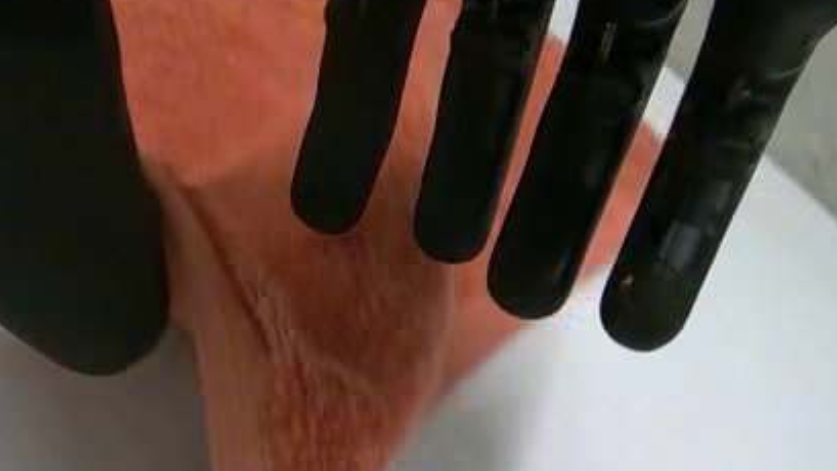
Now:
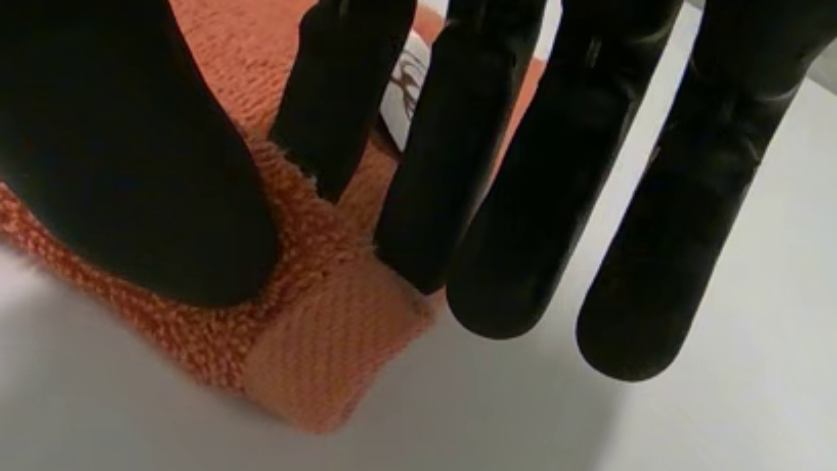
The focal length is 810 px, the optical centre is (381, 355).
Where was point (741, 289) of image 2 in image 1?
out of view
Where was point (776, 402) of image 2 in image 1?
out of view
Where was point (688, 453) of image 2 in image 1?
out of view
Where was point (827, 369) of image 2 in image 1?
out of view
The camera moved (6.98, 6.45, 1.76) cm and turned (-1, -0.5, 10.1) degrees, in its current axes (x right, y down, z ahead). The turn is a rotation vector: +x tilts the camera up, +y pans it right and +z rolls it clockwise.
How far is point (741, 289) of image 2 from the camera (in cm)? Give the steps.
Same point in image 1: out of view, so can't triangulate
Estimated depth ≈ 23.3 cm
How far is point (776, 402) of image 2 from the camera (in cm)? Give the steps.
Same point in image 1: out of view, so can't triangulate
Estimated depth ≈ 20.0 cm
